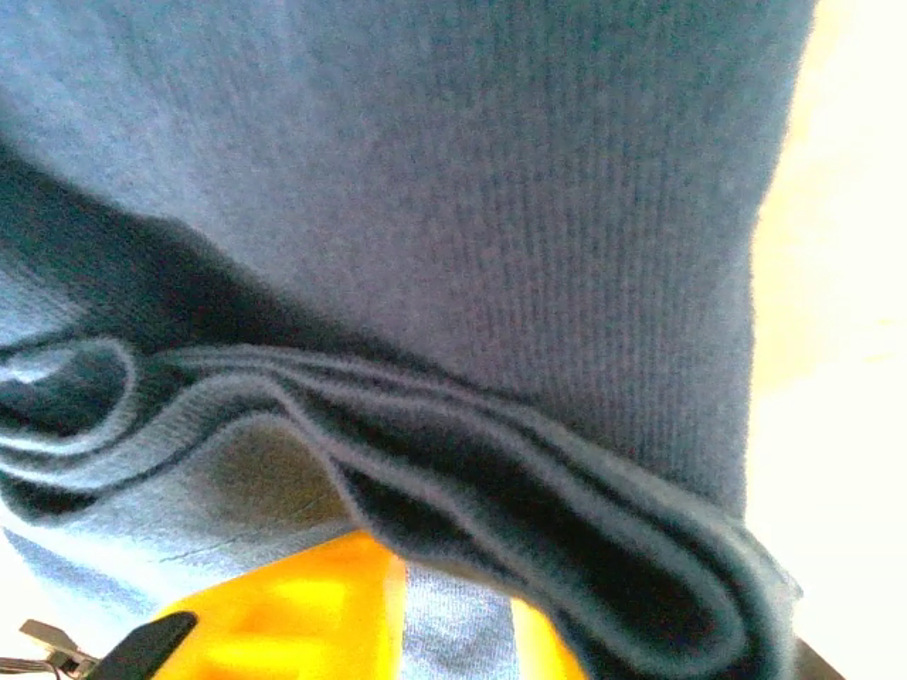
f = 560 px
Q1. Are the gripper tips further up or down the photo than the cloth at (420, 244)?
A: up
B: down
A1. B

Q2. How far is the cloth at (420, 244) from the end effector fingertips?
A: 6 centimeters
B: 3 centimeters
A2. A

